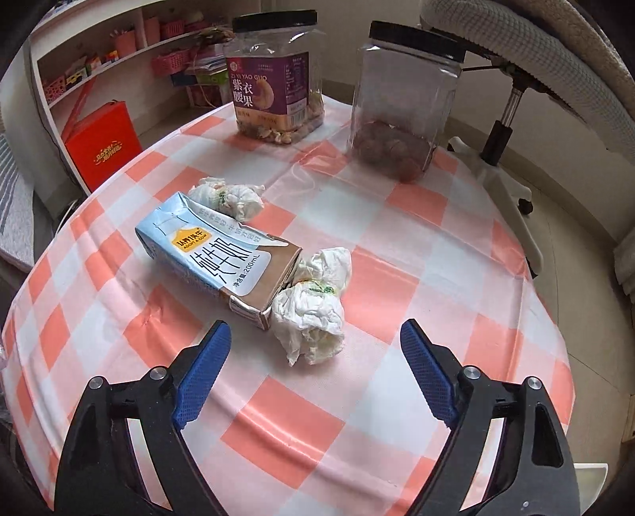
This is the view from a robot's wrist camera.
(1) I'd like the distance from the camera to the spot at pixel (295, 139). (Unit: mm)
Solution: 268 mm
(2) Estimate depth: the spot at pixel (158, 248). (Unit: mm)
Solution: 140 mm
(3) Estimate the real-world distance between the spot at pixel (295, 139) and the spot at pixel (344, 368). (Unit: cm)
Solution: 25.1 cm
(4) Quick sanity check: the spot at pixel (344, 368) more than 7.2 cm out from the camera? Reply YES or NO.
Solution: YES
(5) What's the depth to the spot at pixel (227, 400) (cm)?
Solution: 12.3 cm
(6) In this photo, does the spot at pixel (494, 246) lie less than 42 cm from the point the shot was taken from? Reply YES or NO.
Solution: YES
